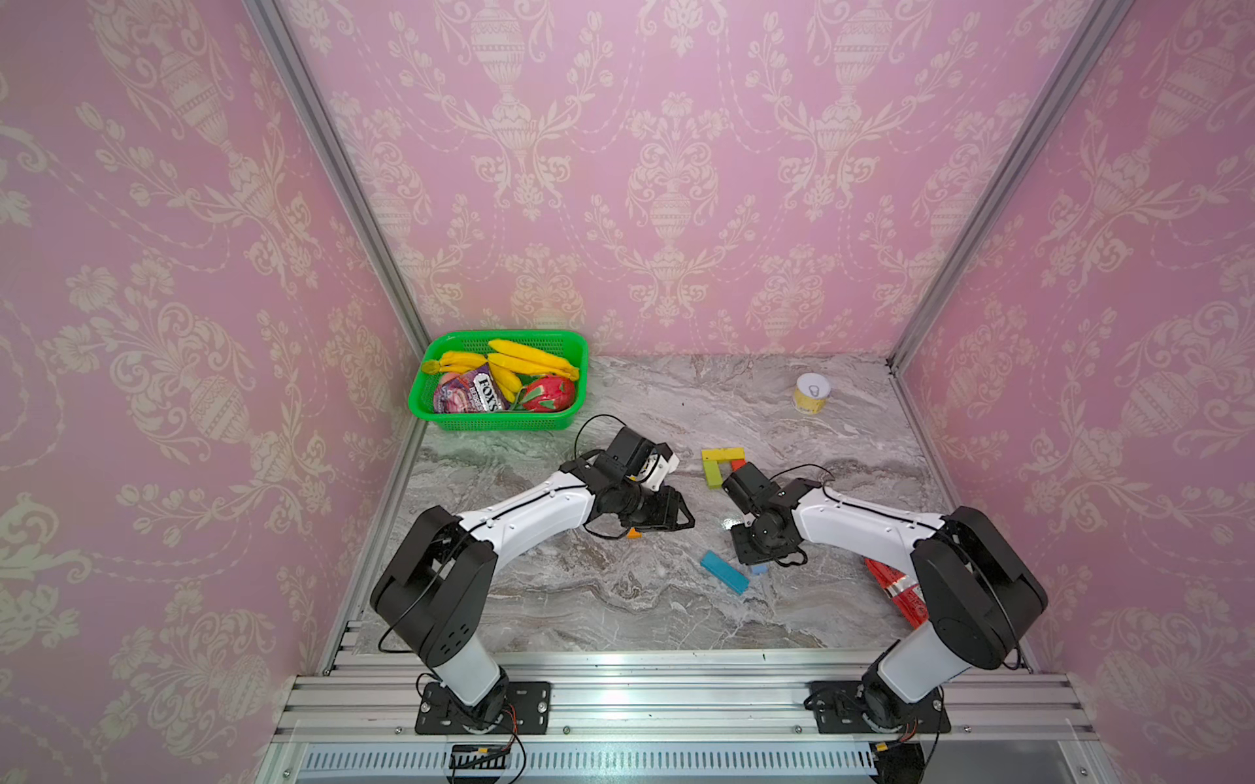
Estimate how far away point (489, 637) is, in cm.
82.3
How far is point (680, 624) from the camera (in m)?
0.837
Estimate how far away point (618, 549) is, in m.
0.923
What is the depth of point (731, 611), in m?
0.848
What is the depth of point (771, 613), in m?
0.847
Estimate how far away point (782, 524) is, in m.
0.662
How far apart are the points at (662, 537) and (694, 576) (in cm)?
9.4
